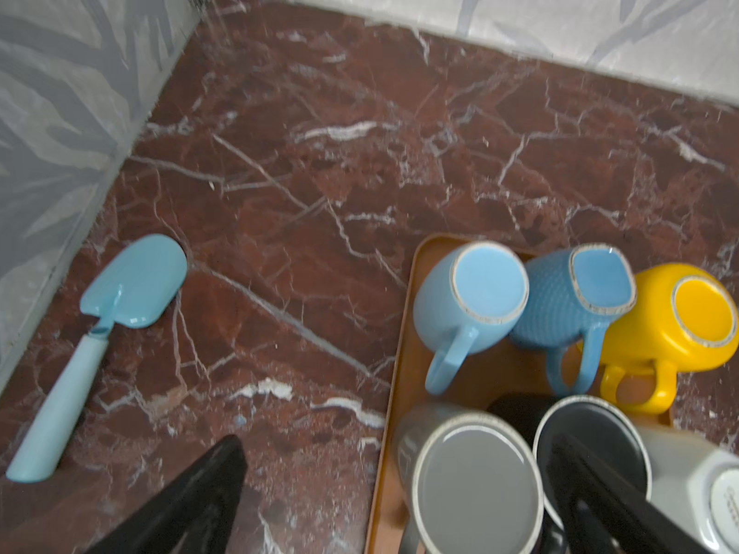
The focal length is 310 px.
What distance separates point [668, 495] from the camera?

0.182 m

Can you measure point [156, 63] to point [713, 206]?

0.762 m

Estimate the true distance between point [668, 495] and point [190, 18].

0.743 m

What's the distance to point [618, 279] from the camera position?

0.213 m

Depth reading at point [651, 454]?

0.201 m

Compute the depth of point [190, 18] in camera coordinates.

0.493 m

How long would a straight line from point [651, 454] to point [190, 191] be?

0.464 m

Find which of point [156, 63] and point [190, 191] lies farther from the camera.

point [156, 63]

